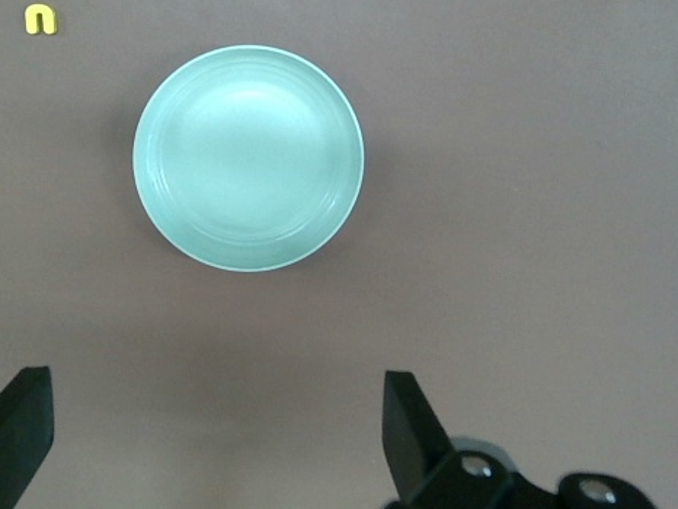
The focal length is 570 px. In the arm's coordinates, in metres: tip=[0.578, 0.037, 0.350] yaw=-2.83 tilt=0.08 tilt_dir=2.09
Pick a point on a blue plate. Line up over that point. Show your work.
Blue plate: pixel (249, 144)
Spot straight below the gripper: (238, 169)
Error right in the image ≈ 0.011 m
Error up in the image ≈ 0.023 m
Image right, in the arm's axes = (cos(yaw), sin(yaw)) = (cos(-2.83), sin(-2.83)) = (-0.952, -0.307)
Image up, in the arm's axes = (-sin(yaw), cos(yaw)) = (0.307, -0.952)
Move = error right · image right + error up · image up = 0.011 · (-0.952, -0.307) + 0.023 · (0.307, -0.952) = (-0.003, -0.025) m
Goal = tip + move = (0.578, 0.037) + (-0.003, -0.025) = (0.575, 0.012) m
Length of the move = √((-0.003)² + (-0.025)²) = 0.025 m
Lined up to begin with (within 0.02 m)? 0.025 ≥ 0.02, so no
